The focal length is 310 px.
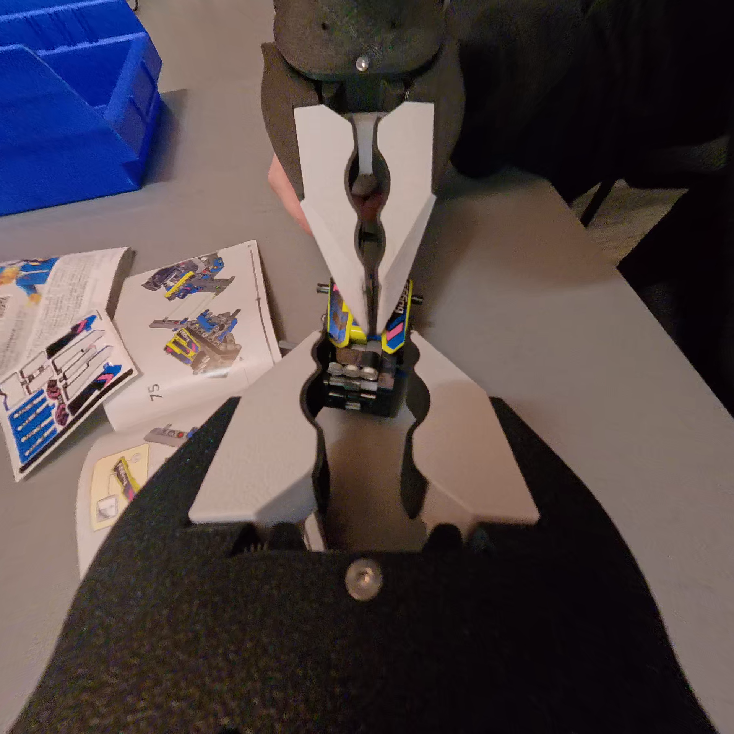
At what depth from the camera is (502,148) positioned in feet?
0.788

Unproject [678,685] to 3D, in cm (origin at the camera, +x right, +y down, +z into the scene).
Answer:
(4.3, 4.4, 4.3)

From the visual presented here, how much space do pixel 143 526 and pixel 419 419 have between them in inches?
3.03

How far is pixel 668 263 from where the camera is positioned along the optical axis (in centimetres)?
19.9

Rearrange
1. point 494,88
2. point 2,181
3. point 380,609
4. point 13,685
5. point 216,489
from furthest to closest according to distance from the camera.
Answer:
point 2,181, point 494,88, point 13,685, point 216,489, point 380,609

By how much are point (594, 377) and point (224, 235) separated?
284 millimetres

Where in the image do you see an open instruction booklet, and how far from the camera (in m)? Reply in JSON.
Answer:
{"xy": [190, 317], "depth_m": 0.201}

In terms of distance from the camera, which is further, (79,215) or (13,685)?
(79,215)

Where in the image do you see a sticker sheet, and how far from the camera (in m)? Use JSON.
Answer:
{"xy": [59, 381], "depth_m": 0.191}

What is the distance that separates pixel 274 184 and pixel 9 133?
228mm

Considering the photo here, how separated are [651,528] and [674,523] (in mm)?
11

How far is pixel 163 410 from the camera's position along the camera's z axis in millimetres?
180

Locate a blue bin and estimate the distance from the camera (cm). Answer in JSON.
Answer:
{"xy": [67, 99], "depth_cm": 22.1}

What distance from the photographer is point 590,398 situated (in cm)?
16.9

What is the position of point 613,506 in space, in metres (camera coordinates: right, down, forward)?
(0.116, 0.066, 0.145)

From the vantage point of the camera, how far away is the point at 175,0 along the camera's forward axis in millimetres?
581

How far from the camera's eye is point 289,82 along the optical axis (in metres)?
0.135

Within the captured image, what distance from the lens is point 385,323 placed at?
5.51 inches

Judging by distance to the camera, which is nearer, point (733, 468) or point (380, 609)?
point (380, 609)

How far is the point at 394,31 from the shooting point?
132mm
